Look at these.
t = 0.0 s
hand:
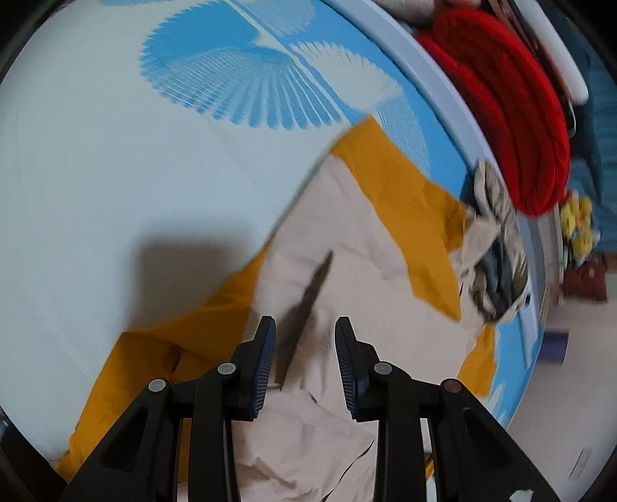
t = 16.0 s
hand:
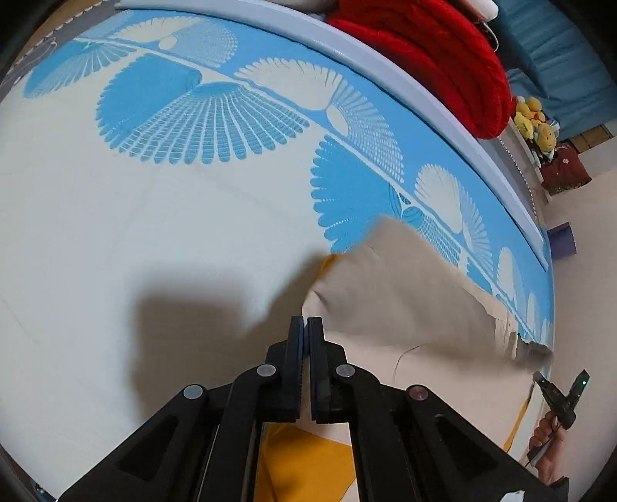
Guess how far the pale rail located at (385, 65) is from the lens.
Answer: Depth: 0.345 m.
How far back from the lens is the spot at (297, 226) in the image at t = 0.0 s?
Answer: The spot at (297, 226) in the image at t = 0.0 s sits about 0.172 m away.
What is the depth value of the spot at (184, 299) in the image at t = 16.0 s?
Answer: The spot at (184, 299) in the image at t = 16.0 s sits about 0.158 m away.
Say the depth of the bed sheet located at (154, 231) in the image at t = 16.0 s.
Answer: About 0.157 m from the camera.
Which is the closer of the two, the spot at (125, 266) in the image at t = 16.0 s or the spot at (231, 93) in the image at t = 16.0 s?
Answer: The spot at (125, 266) in the image at t = 16.0 s is nearer the lens.
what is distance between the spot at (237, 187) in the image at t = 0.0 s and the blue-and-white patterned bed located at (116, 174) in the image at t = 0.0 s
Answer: Roughly 0.107 m.
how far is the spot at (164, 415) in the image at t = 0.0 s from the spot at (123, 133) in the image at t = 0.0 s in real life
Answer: Around 0.209 m.
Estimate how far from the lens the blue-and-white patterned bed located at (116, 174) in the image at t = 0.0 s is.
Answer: 0.135 m.
